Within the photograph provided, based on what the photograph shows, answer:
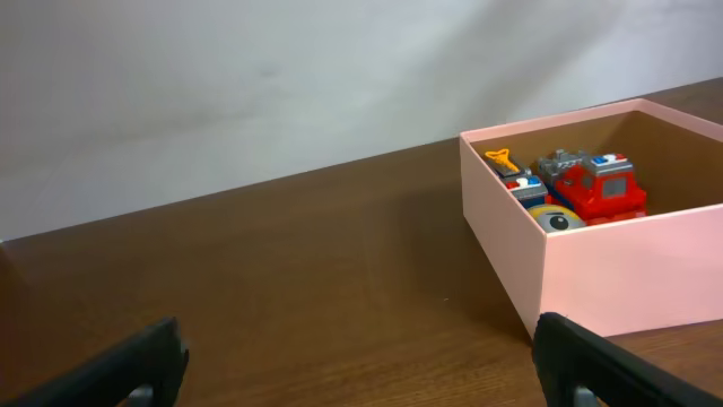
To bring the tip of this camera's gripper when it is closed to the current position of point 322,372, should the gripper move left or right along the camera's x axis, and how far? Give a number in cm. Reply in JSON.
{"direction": "left", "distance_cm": 3.0}

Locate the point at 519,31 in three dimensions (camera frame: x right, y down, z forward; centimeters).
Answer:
(24.7, -27.3, 57.3)

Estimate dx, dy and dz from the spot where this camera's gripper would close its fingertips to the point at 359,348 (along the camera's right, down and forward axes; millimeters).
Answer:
(-1, 84, 205)

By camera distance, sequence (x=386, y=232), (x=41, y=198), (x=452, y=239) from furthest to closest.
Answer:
(x=41, y=198), (x=386, y=232), (x=452, y=239)

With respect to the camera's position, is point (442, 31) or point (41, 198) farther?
point (41, 198)

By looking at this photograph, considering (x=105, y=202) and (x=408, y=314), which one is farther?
(x=105, y=202)

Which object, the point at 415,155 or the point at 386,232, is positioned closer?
the point at 386,232

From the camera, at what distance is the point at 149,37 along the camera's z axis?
52.0 centimetres

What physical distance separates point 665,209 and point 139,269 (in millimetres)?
605

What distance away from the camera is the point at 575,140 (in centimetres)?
38.7

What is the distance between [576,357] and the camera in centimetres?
7.7

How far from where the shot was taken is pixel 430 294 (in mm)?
337

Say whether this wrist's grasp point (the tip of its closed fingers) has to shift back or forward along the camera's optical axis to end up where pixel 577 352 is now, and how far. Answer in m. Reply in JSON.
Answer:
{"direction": "back", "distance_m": 0.019}

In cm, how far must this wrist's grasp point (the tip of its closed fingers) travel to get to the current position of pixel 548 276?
18.6

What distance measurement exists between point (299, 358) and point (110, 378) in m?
0.25

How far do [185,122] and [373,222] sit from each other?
1.154ft

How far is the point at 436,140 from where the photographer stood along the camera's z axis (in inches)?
25.34

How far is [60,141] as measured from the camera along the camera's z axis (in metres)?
0.57

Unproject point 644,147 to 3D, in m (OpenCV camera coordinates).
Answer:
(0.286, -0.058, 0.367)

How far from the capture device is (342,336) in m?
0.32

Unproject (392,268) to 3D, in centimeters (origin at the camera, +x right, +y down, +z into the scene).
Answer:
(3.1, 6.6, 37.9)

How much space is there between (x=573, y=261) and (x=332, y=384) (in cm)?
19.0

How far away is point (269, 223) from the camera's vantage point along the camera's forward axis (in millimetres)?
508

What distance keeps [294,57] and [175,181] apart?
0.29m

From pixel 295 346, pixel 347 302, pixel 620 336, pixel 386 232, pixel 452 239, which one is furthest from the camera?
pixel 386 232

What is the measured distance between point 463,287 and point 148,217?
527 millimetres

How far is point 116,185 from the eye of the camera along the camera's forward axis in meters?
0.61
